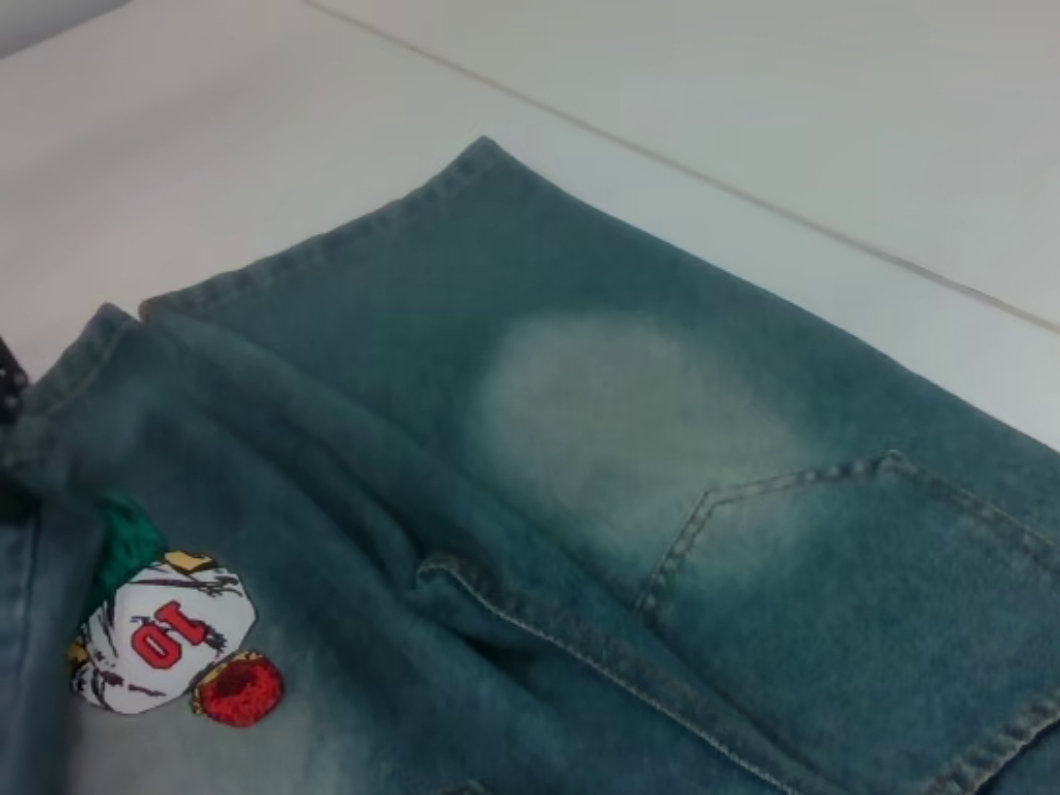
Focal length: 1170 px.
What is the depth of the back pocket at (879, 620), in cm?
36.2
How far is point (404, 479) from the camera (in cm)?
39.2
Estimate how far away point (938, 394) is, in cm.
40.2
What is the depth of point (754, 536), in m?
0.38
